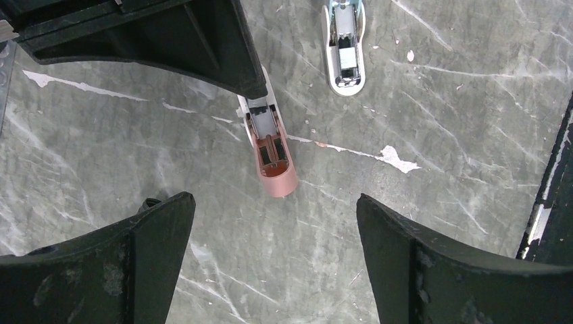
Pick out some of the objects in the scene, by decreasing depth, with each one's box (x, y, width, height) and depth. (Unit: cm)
pink stapler: [237, 67, 62, 131], 22.0 cm
black plastic part: [274, 138, 13, 22], 21.8 cm
black plastic part: [0, 0, 268, 99], 15.8 cm

